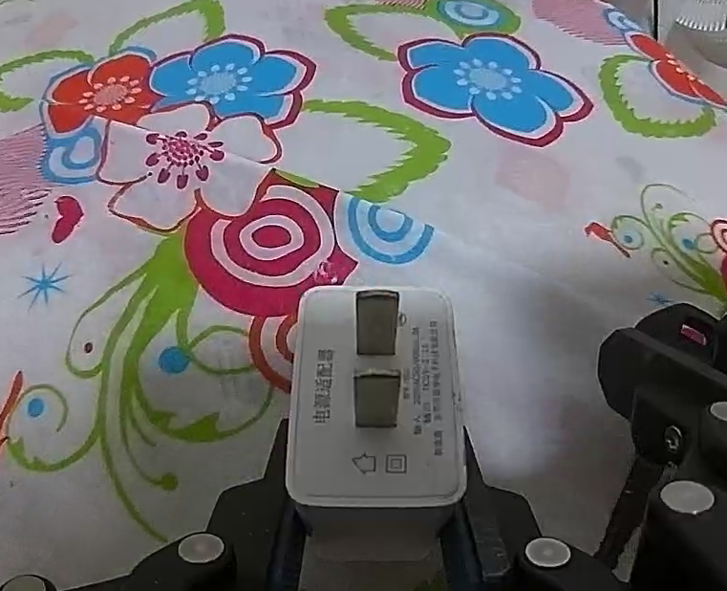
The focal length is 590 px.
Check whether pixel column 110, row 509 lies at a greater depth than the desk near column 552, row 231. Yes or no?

No.

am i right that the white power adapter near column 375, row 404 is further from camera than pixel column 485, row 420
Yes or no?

No.

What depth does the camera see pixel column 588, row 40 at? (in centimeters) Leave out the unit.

27

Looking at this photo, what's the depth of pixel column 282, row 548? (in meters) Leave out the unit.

0.08

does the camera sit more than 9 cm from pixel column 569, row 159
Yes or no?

Yes.

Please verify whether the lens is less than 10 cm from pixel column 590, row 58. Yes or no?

No.

